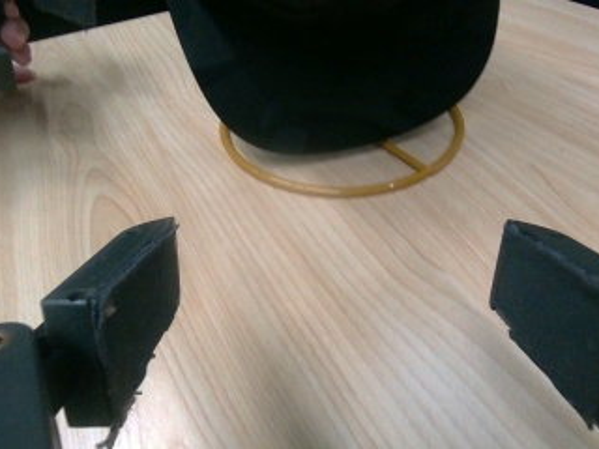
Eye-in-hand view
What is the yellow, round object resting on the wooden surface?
A ring-shaped stand base
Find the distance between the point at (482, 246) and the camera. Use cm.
19.6 centimeters.
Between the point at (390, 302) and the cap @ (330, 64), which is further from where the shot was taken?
The cap @ (330, 64).
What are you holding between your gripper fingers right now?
Nothing
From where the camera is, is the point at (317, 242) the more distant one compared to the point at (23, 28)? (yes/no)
No.
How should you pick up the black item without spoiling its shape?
Pinch it gently by the edge of its brim and lift it straight up, without squashing the crown.
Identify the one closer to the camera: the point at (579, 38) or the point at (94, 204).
The point at (94, 204).
